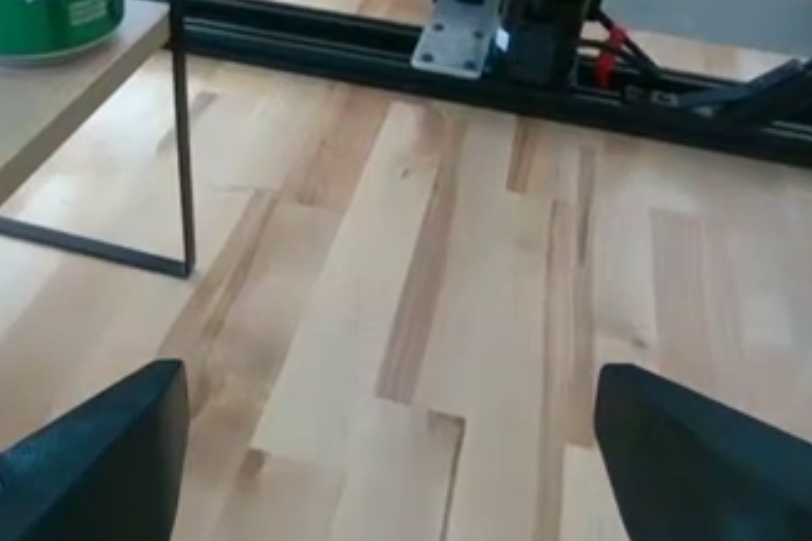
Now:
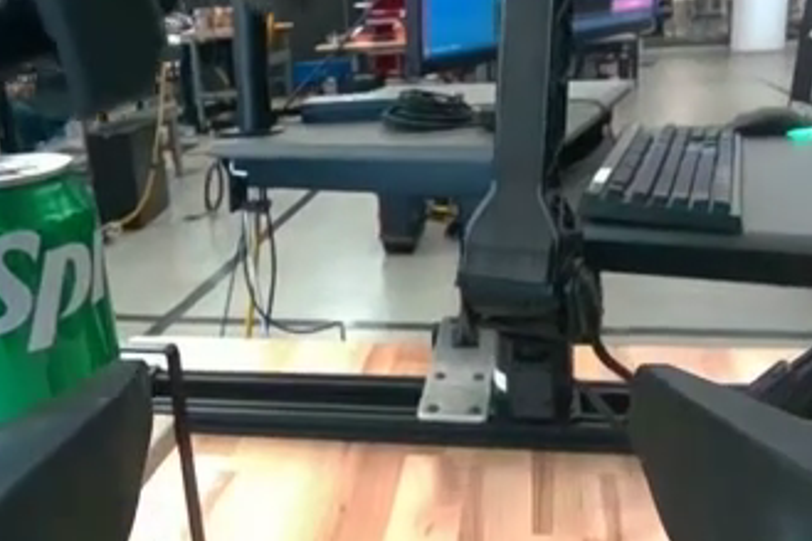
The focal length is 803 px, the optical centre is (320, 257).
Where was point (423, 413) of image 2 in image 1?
[416, 62]
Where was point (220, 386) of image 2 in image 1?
[207, 7]
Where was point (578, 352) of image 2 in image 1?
[587, 26]
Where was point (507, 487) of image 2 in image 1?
[488, 145]
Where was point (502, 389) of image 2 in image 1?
[502, 48]
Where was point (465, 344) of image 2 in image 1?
[469, 0]
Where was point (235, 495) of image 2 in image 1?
[215, 115]
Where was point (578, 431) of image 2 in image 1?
[570, 101]
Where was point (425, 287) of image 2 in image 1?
out of view
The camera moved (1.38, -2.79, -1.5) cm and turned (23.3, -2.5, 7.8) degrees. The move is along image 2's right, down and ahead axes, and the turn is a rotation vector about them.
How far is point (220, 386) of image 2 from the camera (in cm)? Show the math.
Match in image 1: (207, 7)
Lens distortion: small
Corrected for the turn = (207, 7) rotated by (-23.3, 2.5, -7.8) degrees = (237, 355)
Parallax in y = 355 - 386 = -31 px
Pixels from centre = 355 - 257 = 98 px
Depth = (focal length · move down - pixels from centre · move ahead) / parallax = (803 · (-2.79) - 98 · (-1.5)) / (-31) = (-2240.37 - (-147)) / (-31) = -2093.37 / (-31) = 67.5 cm
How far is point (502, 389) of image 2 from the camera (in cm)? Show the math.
Match in image 1: (502, 48)
Lens distortion: small
Corrected for the turn = (502, 48) rotated by (-23.3, 2.5, -7.8) degrees = (527, 354)
Parallax in y = 354 - 389 = -35 px
Pixels from centre = 354 - 257 = 97 px
Depth = (focal length · move down - pixels from centre · move ahead) / parallax = (803 · (-2.79) - 97 · (-1.5)) / (-35) = (-2240.37 - (-145.5)) / (-35) = -2094.87 / (-35) = 59.9 cm
